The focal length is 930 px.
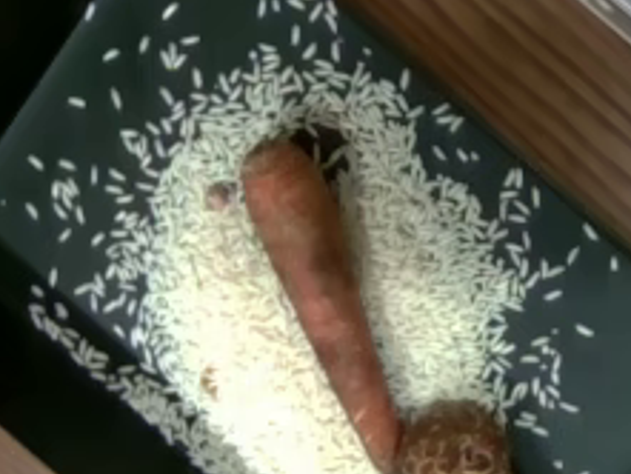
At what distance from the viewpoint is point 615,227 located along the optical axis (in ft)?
0.97

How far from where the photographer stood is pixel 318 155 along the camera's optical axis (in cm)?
31.9

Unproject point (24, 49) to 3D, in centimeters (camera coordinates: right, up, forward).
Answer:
(-9.8, 6.4, 34.0)

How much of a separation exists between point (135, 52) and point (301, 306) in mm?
105

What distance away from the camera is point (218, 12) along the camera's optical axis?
321 mm

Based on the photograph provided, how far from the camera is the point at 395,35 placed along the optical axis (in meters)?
0.30

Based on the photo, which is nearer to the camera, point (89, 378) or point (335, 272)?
point (335, 272)

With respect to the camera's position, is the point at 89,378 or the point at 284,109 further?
the point at 89,378

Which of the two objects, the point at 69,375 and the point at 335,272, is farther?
the point at 69,375

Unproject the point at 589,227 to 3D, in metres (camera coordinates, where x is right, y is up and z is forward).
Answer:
(0.090, 0.003, 0.296)

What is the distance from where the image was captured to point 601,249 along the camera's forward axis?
296mm

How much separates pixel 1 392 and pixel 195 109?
0.13 m

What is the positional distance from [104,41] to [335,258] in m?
0.11

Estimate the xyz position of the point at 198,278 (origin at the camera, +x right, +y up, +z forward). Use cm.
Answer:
(-4.0, -1.5, 34.1)

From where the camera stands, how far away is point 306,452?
13.40 inches

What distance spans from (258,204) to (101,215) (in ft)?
0.24

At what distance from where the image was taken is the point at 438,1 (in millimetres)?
299

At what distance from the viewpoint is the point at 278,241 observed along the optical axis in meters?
0.31

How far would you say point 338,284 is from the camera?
308 mm

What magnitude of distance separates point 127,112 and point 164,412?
0.361 feet

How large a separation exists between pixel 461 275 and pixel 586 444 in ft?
0.24
